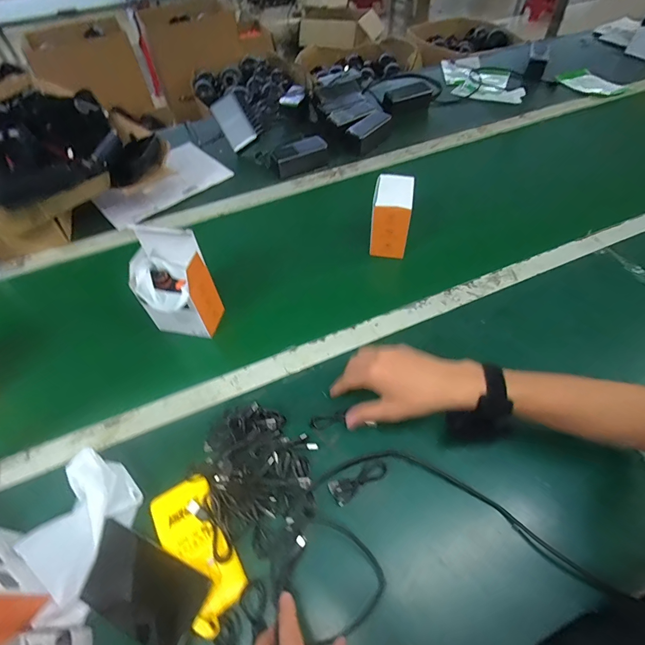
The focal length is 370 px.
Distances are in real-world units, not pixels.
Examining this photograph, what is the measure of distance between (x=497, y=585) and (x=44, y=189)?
95.8 centimetres

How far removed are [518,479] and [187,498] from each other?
15.77 inches

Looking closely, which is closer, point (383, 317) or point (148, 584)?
point (148, 584)

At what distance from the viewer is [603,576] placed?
1.260ft

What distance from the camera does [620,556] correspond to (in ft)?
1.308

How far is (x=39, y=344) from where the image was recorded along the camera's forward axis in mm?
799

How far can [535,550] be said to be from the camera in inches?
16.10

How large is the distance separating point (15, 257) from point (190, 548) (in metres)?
0.666

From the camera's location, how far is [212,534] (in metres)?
0.415

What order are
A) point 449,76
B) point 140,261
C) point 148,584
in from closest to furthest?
point 148,584
point 140,261
point 449,76

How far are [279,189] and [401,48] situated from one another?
187.9cm

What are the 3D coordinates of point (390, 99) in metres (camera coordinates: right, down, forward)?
(0.188, -0.612, 1.019)

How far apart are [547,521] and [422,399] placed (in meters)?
0.194

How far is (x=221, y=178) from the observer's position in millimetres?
896

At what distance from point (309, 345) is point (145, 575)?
1.186ft

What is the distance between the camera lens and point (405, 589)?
0.398 m

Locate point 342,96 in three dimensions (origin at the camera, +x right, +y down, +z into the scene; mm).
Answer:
(54, -611, 1002)

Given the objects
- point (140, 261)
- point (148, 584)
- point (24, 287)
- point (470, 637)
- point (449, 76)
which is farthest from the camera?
point (449, 76)

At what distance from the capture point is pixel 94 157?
70.3cm

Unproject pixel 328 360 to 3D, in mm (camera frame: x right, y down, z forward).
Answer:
(10, 58, 573)

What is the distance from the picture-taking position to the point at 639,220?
73.0cm

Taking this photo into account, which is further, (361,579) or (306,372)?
(306,372)

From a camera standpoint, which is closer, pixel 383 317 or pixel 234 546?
pixel 234 546
